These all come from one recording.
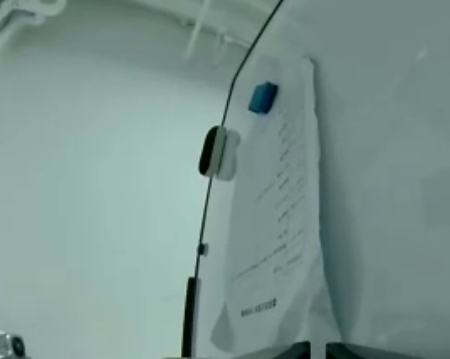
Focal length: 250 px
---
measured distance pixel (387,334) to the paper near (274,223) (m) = 0.14
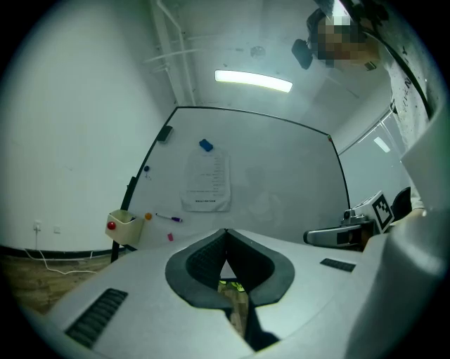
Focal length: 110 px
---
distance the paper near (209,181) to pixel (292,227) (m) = 0.41
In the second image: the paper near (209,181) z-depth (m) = 0.45
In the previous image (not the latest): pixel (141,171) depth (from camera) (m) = 1.89
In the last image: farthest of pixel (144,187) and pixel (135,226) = pixel (144,187)
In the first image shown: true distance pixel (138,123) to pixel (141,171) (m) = 0.38
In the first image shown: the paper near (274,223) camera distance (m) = 0.22
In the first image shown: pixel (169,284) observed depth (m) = 1.68
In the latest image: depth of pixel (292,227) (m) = 0.38
